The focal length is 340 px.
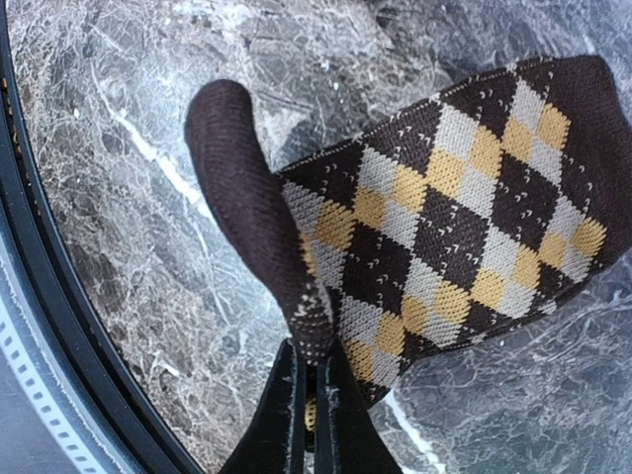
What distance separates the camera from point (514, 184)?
0.302ft

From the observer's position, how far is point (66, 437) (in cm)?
16.3

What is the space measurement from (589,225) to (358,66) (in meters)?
0.097

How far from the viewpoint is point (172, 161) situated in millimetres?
125

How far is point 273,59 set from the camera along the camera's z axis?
0.114m

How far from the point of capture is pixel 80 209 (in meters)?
0.136

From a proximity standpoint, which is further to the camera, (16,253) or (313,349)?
(16,253)

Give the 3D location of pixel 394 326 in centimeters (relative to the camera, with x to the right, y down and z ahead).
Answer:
(2.5, 2.8, 10.3)

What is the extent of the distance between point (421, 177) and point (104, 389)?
0.189 m

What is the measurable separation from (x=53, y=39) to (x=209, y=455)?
0.244 metres

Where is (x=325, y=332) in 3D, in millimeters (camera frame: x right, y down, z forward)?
(2, 22, 74)

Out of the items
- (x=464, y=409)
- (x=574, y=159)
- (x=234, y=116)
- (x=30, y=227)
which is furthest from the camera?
(x=30, y=227)

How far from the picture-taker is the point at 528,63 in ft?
0.278

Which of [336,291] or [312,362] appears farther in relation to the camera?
[336,291]

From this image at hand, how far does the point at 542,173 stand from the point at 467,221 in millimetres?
30

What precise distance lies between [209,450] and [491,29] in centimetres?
22.8

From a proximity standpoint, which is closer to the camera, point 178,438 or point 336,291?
point 336,291

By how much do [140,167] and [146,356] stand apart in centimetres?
8.8

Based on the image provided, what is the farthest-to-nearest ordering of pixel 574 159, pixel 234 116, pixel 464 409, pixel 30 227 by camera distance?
1. pixel 30 227
2. pixel 464 409
3. pixel 574 159
4. pixel 234 116

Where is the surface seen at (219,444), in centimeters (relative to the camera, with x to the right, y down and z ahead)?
(-4.8, 10.4, 14.3)

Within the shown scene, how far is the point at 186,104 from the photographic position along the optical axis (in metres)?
0.121

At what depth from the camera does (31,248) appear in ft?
0.480

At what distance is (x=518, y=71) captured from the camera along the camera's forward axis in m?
0.085
